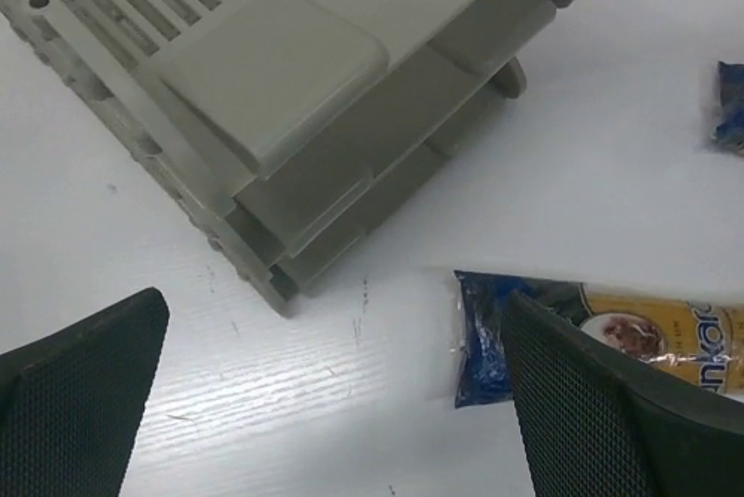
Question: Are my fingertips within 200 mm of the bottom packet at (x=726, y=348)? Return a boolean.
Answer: false

